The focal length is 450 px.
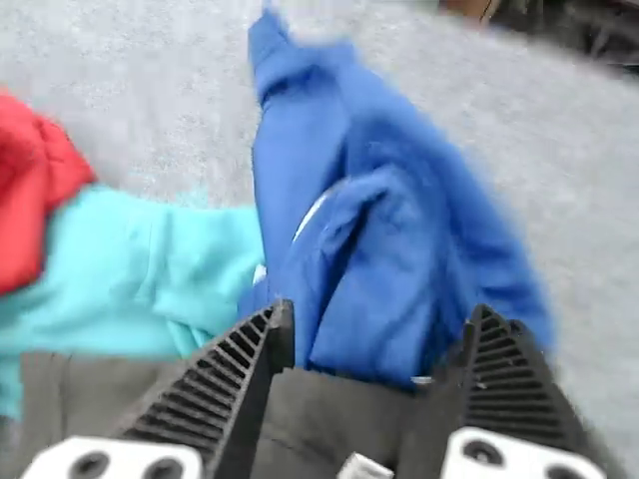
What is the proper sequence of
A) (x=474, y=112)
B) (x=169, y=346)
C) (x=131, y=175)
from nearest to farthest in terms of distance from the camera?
(x=169, y=346), (x=131, y=175), (x=474, y=112)

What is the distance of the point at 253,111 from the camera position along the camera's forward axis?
0.876 feet

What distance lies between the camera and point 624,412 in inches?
8.83

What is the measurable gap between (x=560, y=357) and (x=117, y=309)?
0.217 meters

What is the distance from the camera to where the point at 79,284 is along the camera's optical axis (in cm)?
20.3

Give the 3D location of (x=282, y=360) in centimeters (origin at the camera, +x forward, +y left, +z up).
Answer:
(11.6, 0.7, -3.2)

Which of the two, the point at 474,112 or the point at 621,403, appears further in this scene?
the point at 474,112

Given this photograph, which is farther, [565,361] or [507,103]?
[507,103]

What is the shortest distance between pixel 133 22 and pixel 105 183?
113mm

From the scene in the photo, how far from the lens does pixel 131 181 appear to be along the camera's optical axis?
0.792ft

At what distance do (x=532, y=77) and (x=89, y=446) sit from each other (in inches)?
12.98

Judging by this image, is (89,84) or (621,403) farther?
(89,84)

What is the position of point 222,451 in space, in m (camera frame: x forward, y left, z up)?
(0.076, 0.014, -0.036)

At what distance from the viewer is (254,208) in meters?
0.232

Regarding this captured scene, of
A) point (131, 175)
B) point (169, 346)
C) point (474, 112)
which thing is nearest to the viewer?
point (169, 346)

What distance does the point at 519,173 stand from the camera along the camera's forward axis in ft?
0.897

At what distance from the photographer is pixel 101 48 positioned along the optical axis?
272mm

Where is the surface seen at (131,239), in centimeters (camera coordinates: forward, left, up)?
(21.3, 8.3, -0.2)

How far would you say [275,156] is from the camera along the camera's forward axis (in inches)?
8.83

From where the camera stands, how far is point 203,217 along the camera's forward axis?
22.2 cm

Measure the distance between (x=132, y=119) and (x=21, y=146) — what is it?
0.195ft

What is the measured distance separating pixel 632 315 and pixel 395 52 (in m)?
0.209

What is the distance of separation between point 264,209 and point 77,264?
88 millimetres
